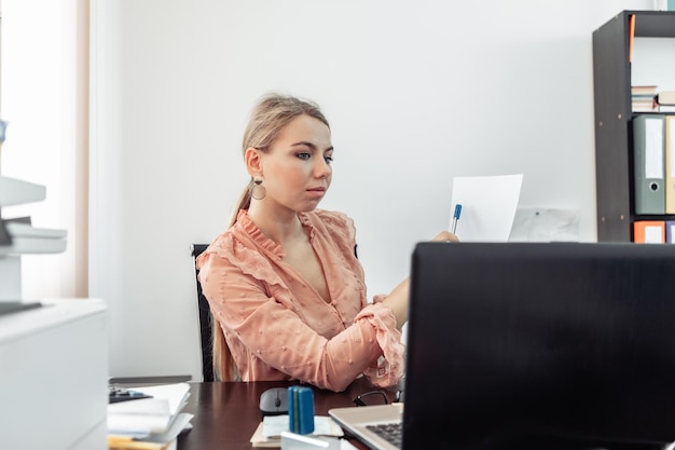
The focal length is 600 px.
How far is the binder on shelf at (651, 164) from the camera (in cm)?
227.1
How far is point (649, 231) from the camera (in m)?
2.291
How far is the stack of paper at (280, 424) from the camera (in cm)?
87.1
